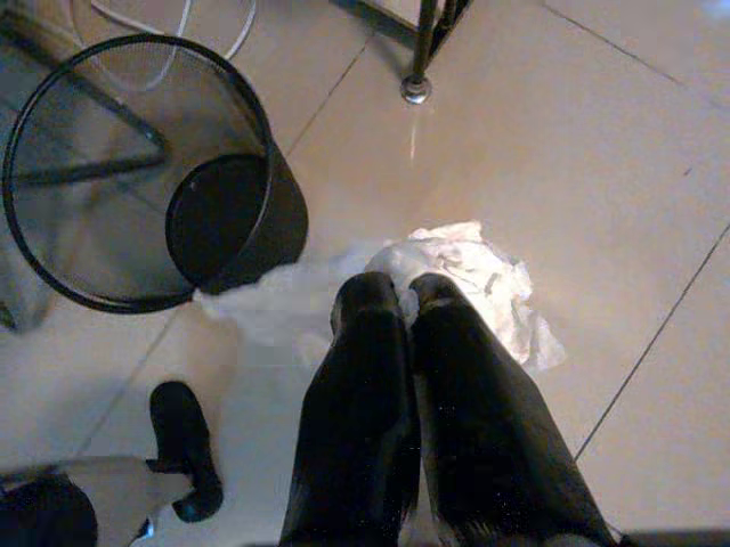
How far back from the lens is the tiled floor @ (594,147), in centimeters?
66.4 cm.

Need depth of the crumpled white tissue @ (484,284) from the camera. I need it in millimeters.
115 mm.

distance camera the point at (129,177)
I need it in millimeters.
679 mm.

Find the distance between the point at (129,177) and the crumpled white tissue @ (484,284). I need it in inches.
27.4 in.

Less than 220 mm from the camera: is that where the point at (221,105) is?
No.

